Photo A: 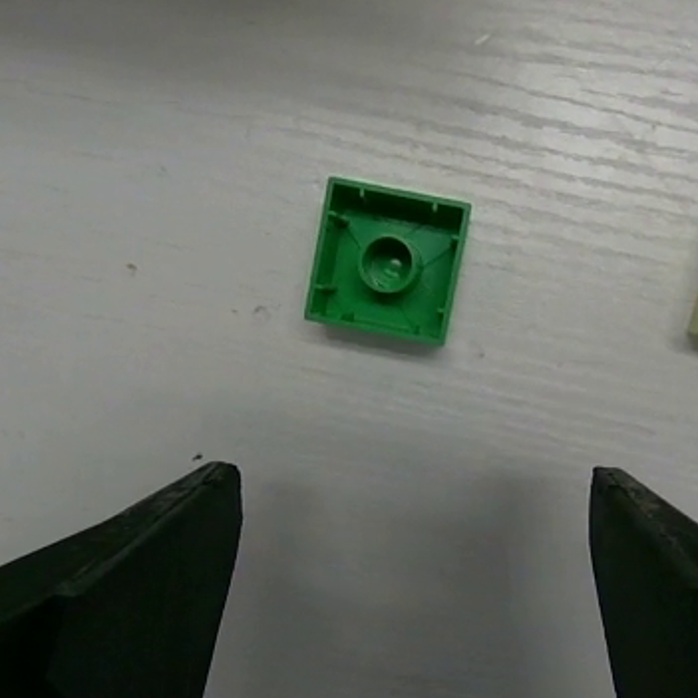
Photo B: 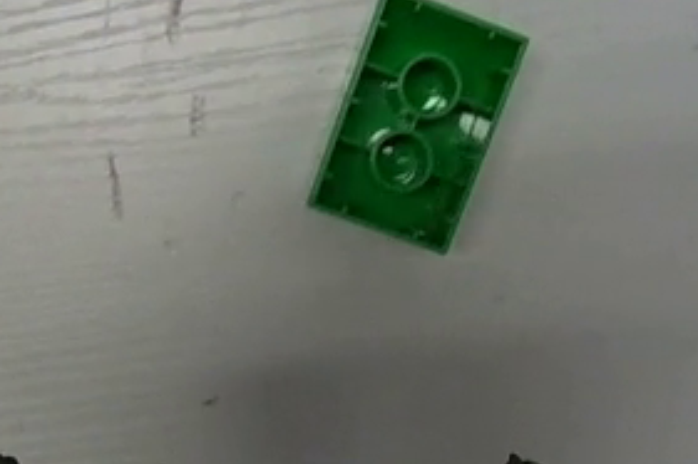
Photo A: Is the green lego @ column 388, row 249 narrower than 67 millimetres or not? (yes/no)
yes
